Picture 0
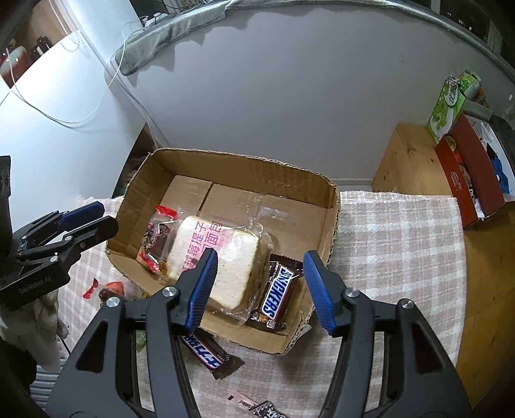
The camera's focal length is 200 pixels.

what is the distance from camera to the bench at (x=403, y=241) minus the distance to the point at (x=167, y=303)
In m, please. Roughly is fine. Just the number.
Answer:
0.12
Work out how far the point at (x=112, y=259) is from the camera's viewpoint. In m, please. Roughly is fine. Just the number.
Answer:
0.20
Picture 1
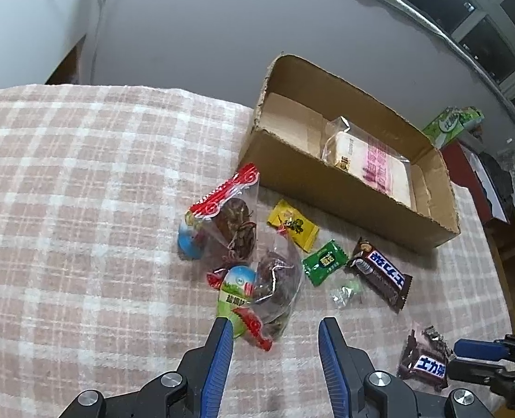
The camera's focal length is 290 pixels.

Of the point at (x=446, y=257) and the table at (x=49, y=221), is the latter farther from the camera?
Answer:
no
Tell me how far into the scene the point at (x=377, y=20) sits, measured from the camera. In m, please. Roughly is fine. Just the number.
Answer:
0.57
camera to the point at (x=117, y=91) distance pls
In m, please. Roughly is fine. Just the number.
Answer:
0.27
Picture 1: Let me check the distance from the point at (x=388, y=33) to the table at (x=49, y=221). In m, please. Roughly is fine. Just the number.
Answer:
0.81
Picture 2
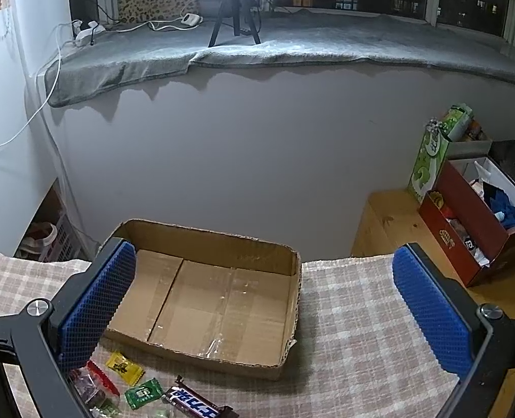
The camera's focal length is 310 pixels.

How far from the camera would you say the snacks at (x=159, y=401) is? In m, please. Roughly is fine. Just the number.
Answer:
0.30
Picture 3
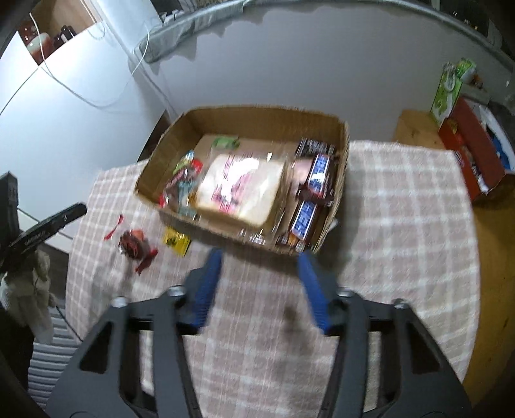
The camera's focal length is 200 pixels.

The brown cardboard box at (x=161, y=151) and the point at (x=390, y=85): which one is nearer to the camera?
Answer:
brown cardboard box at (x=161, y=151)
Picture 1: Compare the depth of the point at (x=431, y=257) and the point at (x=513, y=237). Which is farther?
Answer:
point at (x=513, y=237)
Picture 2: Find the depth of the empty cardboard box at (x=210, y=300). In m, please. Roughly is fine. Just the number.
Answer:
0.41
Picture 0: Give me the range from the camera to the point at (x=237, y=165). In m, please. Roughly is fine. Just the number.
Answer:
0.23
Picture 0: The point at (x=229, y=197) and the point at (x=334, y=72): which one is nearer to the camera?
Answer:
point at (x=229, y=197)
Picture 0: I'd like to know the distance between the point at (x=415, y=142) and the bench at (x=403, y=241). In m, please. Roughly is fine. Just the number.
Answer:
0.55
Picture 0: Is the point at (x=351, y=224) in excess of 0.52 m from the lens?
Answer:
no
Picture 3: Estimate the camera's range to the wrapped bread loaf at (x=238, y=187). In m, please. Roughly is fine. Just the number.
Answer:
0.22
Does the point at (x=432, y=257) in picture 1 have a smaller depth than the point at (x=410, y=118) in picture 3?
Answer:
yes
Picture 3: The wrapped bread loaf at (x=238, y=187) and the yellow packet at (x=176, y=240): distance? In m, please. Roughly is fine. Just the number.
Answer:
0.12
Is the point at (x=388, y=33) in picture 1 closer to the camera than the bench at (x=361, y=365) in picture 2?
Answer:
no
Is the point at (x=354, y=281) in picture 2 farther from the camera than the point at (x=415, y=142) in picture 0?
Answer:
no
